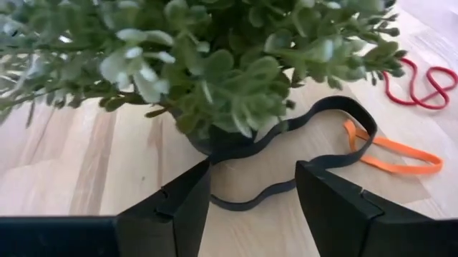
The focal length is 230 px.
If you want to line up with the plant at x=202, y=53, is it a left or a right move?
Left
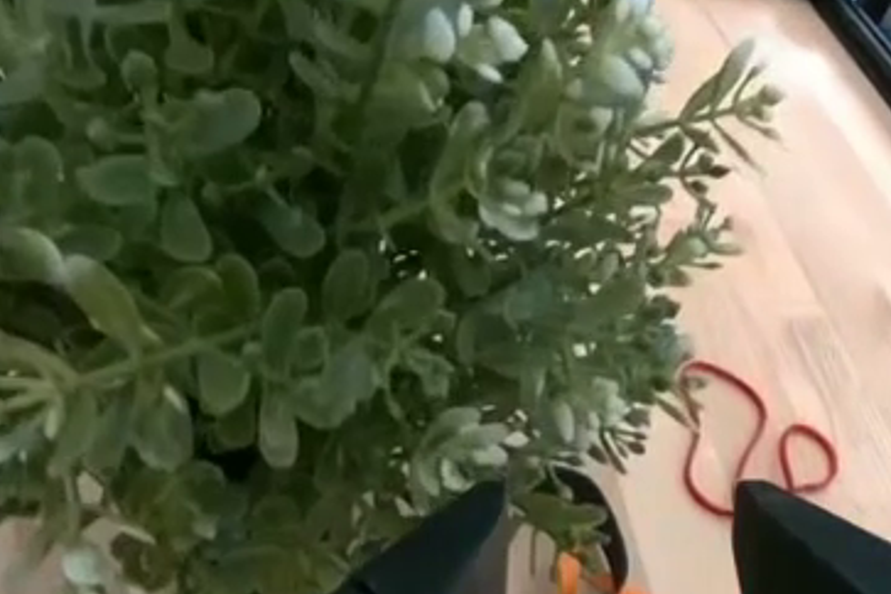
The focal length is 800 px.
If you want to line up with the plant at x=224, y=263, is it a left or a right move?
Left
